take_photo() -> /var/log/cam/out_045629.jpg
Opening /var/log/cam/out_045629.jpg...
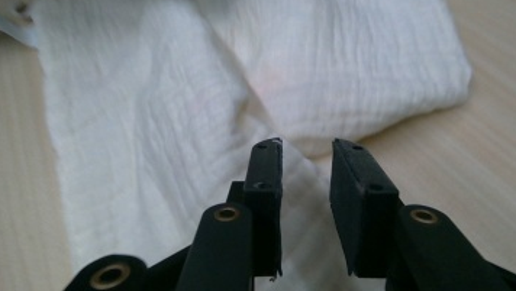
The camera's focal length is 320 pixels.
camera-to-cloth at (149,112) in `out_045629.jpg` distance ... 0.175 metres.
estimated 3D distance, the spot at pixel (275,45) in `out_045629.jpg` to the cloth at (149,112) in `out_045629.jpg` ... 0.079 metres.
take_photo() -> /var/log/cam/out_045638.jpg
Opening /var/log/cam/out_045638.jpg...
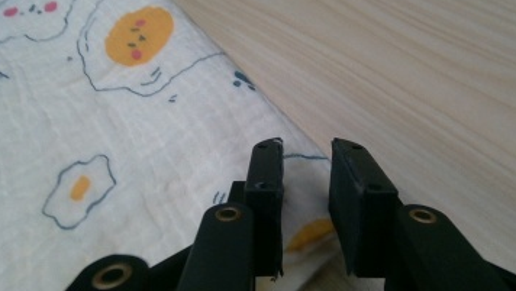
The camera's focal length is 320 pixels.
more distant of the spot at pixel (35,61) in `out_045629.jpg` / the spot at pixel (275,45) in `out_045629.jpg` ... The spot at pixel (35,61) in `out_045629.jpg`.
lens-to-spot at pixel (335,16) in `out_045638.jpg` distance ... 0.165 metres.
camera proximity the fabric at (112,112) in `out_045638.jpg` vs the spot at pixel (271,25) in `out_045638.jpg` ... The fabric at (112,112) in `out_045638.jpg`.
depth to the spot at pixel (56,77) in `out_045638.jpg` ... 0.163 metres.
